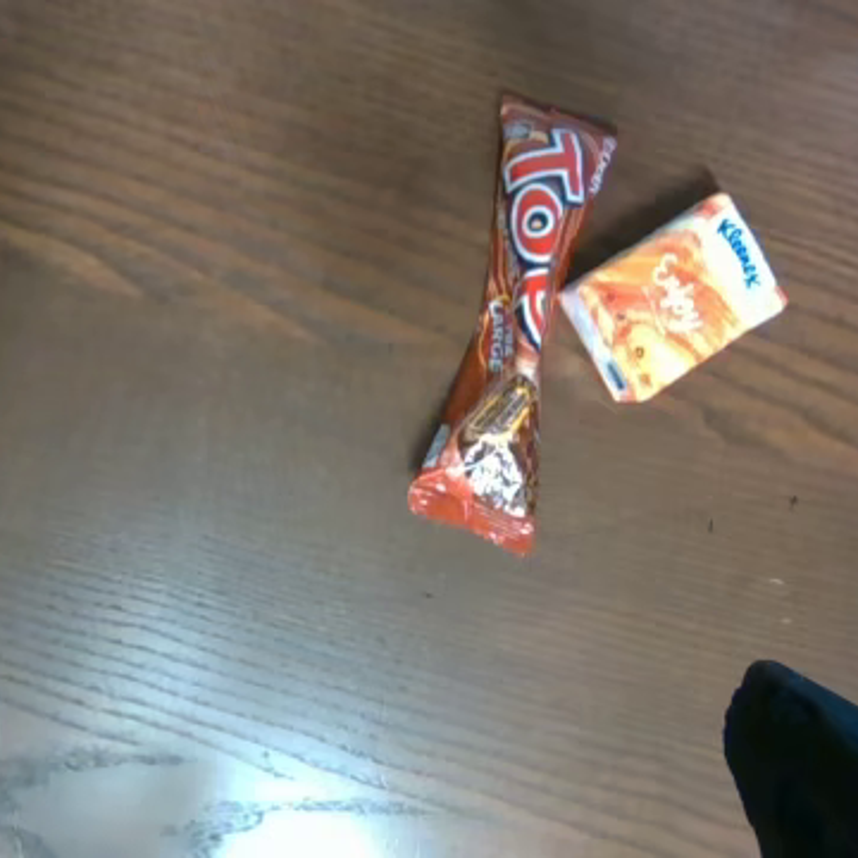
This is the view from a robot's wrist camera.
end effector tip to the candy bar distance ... 22.8 cm
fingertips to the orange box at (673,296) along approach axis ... 22.1 cm
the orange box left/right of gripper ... Right
